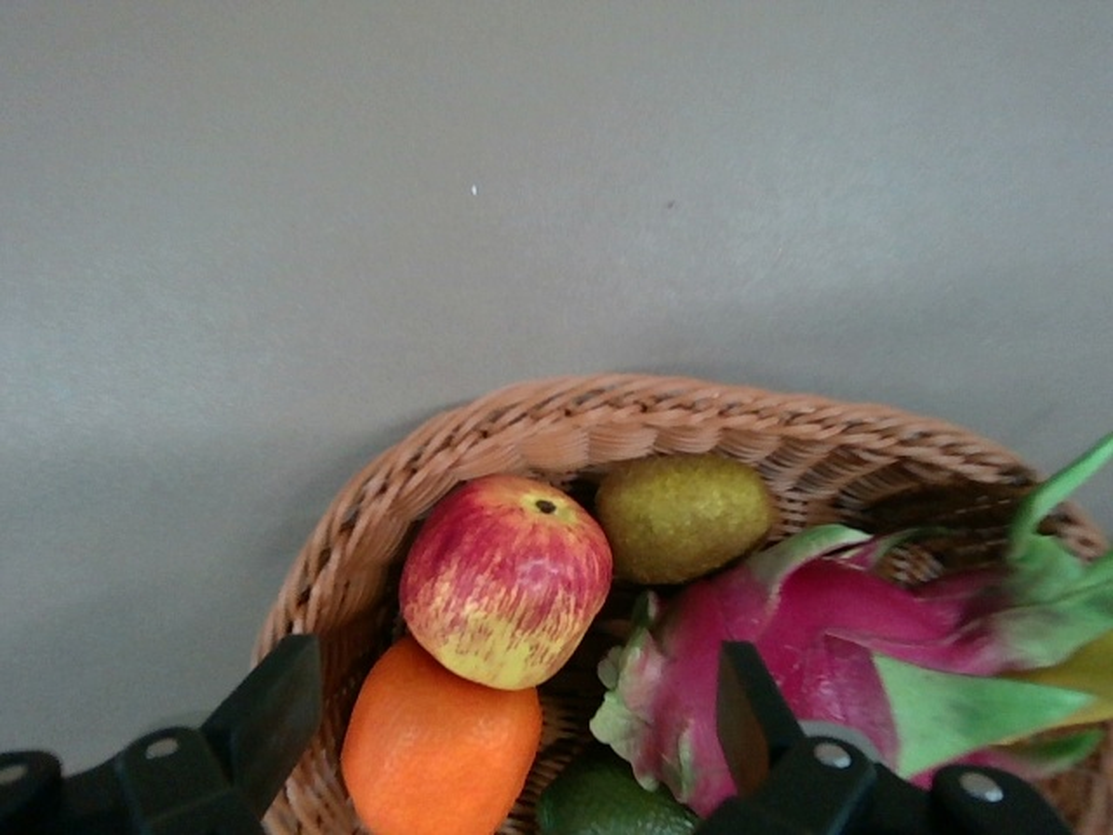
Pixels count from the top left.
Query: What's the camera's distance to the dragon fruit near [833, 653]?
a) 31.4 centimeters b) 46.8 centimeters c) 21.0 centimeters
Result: c
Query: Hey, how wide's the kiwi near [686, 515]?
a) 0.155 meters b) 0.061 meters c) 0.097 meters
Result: b
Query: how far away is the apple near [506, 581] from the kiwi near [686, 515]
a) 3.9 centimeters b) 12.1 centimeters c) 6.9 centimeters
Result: c
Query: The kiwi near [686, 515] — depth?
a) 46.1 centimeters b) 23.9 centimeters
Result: b
